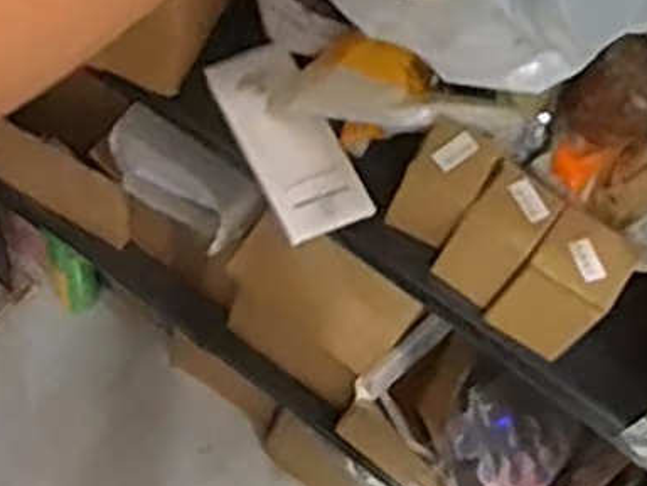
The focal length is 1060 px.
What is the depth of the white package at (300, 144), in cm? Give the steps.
Opposite edges: (241, 53), (336, 231)
Actual span: about 15.5 cm
Span in the image = sqrt((336 - 241)^2 + (231 - 53)^2) = 202 px
Distance = focal length * actual span / span in the image = 1060 * 15.5 / 202 = 81.3 cm
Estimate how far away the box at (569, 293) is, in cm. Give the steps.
Opposite edges: (611, 228), (522, 346)
Actual span: about 10.3 cm
Span in the image = sqrt((611 - 522)^2 + (346 - 228)^2) = 148 px
Distance = focal length * actual span / span in the image = 1060 * 10.3 / 148 = 73.8 cm
